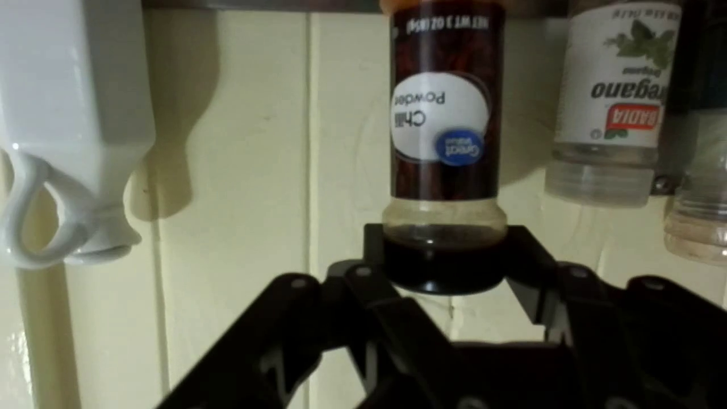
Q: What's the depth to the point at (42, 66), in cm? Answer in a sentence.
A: Seen from the camera, the point at (42, 66) lies at a depth of 15.5 cm.
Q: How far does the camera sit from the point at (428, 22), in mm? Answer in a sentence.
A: The point at (428, 22) has a depth from the camera of 134 mm.
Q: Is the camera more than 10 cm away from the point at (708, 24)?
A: Yes
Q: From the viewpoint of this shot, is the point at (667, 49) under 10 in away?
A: Yes
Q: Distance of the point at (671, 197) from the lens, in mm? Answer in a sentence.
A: Seen from the camera, the point at (671, 197) lies at a depth of 233 mm.
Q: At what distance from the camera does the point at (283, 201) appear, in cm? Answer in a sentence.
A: The point at (283, 201) lies at roughly 22.9 cm from the camera.
